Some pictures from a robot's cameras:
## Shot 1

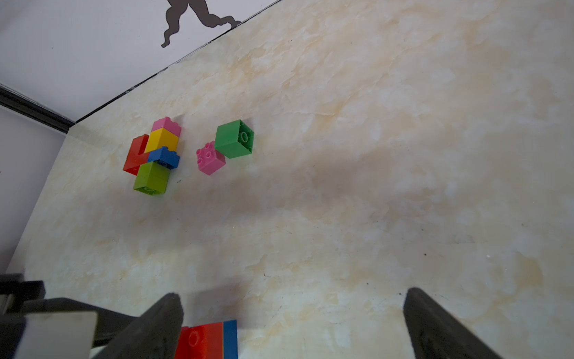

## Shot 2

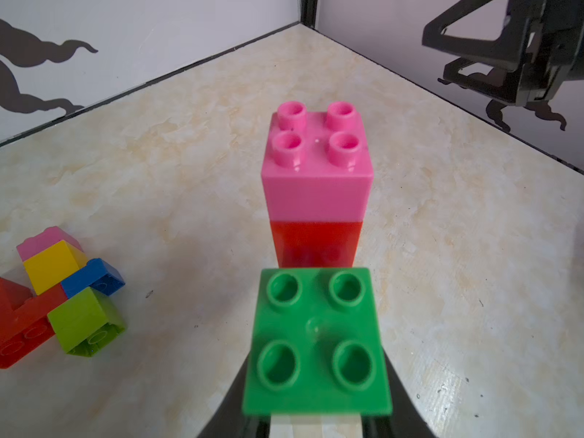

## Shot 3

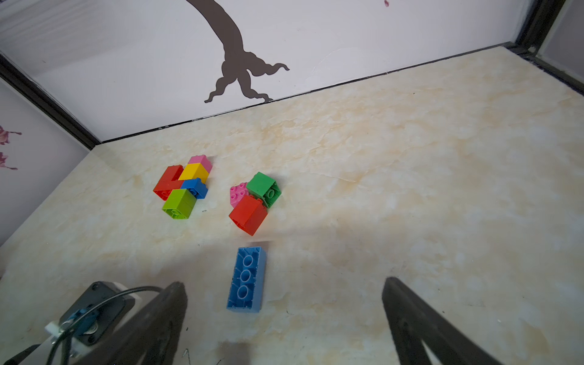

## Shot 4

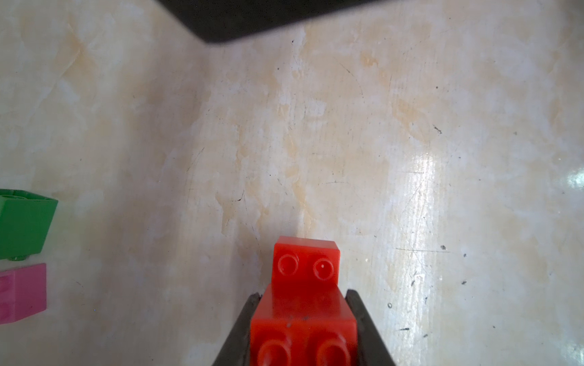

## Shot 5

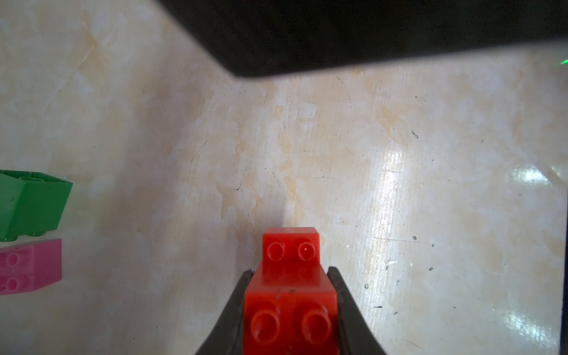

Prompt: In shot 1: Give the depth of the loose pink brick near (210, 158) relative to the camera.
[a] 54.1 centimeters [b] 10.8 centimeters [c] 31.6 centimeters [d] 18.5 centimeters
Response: [c] 31.6 centimeters

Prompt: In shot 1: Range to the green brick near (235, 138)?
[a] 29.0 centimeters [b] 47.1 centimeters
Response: [a] 29.0 centimeters

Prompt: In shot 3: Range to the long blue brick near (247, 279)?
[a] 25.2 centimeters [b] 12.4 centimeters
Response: [a] 25.2 centimeters

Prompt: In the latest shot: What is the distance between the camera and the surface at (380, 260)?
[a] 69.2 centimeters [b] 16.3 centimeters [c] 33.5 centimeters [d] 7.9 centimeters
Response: [b] 16.3 centimeters

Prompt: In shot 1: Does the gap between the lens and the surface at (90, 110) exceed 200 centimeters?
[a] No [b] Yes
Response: [a] No

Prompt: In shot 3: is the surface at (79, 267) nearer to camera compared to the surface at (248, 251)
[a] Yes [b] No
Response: [b] No

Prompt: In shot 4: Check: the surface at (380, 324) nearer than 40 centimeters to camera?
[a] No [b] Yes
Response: [b] Yes

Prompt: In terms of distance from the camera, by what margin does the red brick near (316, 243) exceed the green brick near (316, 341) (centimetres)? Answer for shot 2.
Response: 2.8 centimeters

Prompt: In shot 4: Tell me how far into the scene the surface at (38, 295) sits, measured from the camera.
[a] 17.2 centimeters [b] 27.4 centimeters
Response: [a] 17.2 centimeters

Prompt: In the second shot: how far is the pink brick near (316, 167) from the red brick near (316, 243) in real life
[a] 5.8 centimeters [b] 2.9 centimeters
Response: [b] 2.9 centimeters

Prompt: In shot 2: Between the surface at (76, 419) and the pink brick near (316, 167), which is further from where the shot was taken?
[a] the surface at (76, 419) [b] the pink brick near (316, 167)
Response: [a] the surface at (76, 419)

